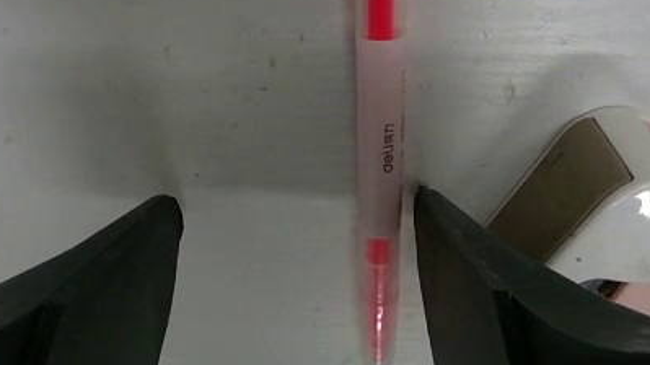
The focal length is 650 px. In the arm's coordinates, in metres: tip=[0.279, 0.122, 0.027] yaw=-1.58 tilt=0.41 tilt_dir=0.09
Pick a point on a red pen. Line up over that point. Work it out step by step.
Red pen: pixel (378, 13)
Spot straight below the gripper: (297, 201)
Gap right in the picture ≈ 0.018 m
Gap up in the picture ≈ 0.047 m
Picture right, in the arm's axes = (cos(yaw), sin(yaw)) = (cos(-1.58), sin(-1.58)) = (-0.009, -1.000)
Picture up, in the arm's axes = (-sin(yaw), cos(yaw)) = (1.000, -0.009)
Move = gap right * picture right + gap up * picture up = 0.018 * (-0.009, -1.000) + 0.047 * (1.000, -0.009) = (0.047, -0.018) m
Goal = tip + move = (0.279, 0.122) + (0.047, -0.018) = (0.326, 0.104) m
Length of the move = sqrt(0.047^2 + (-0.018)^2) = 0.050 m
Lined up before moving (within 0.02 m)? 0.050 >= 0.02, so no
